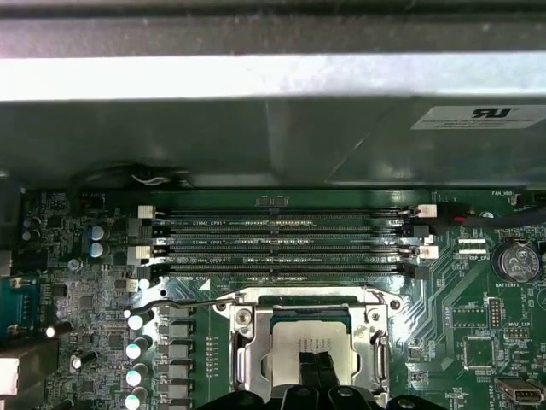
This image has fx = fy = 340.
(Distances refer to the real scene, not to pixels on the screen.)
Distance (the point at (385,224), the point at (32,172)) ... 17.3 cm
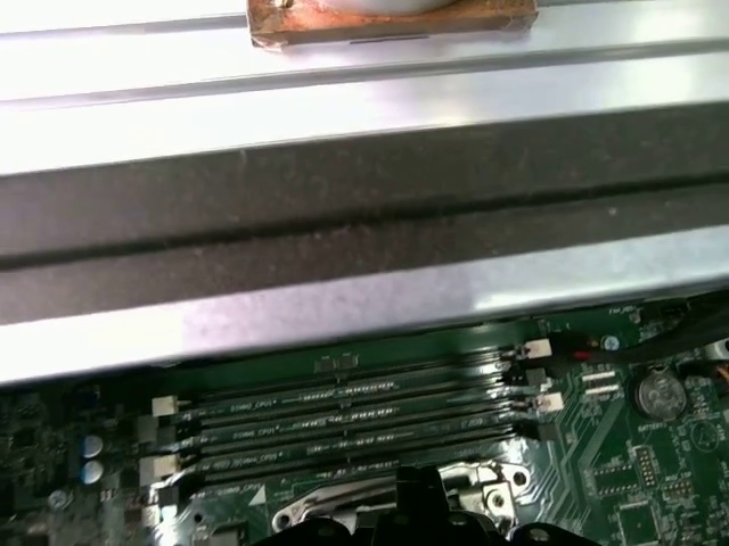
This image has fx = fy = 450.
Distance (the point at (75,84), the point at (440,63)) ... 19.1 cm
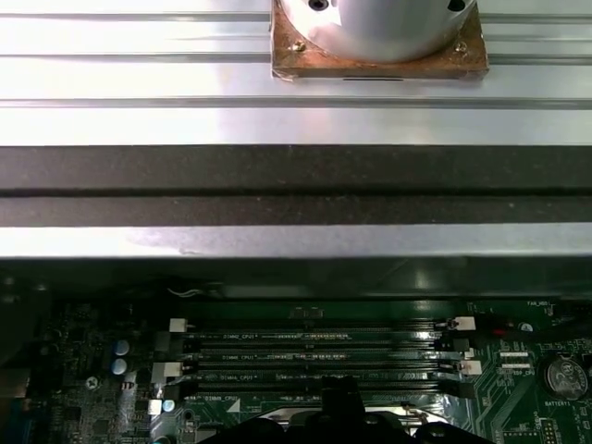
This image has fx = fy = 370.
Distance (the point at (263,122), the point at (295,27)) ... 7.9 cm
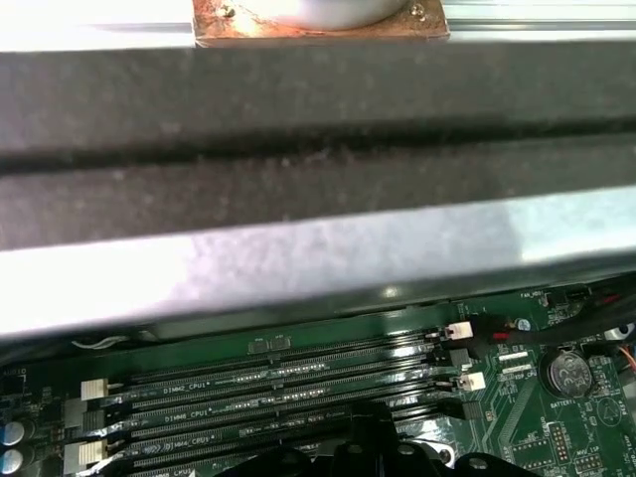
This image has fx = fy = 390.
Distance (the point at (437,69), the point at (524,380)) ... 18.8 cm
